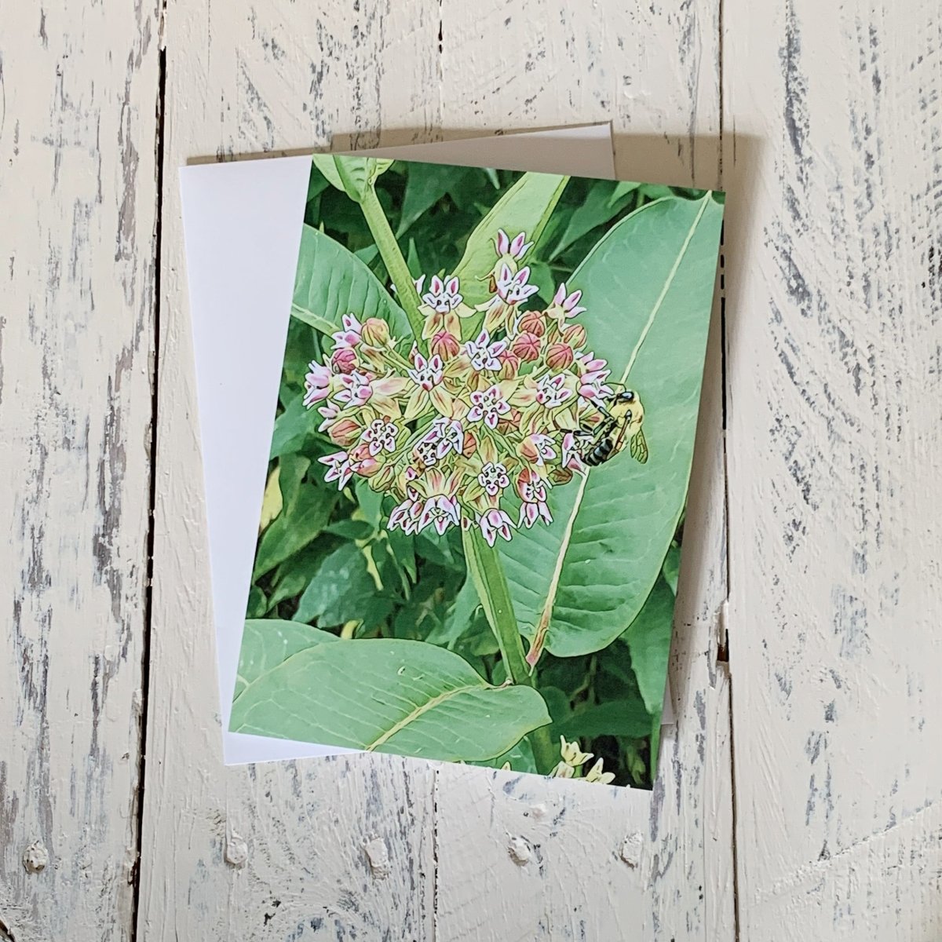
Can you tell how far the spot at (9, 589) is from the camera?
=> The spot at (9, 589) sits 17.0 inches from the camera.
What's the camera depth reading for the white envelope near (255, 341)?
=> Looking through the camera, the white envelope near (255, 341) is about 16.6 inches away.
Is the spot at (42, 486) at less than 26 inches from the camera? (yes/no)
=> yes
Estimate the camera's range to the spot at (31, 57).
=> From where the picture was taken, the spot at (31, 57) is about 17.1 inches away.
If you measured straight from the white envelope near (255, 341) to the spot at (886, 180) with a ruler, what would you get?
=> The actual distance between the white envelope near (255, 341) and the spot at (886, 180) is close to 7.6 inches.
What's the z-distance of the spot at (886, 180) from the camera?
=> The camera sees the spot at (886, 180) at a depth of 16.5 inches.
